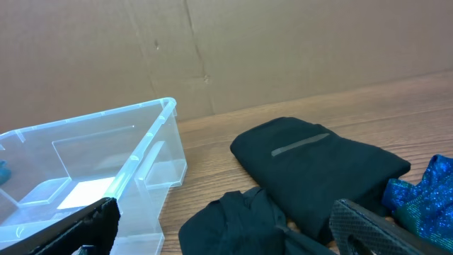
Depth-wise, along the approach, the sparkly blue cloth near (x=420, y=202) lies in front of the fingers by 0.100 metres.
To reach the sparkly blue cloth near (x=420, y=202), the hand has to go right.
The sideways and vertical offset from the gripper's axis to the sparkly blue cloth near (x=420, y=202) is 0.190 metres to the right and 0.087 metres down.
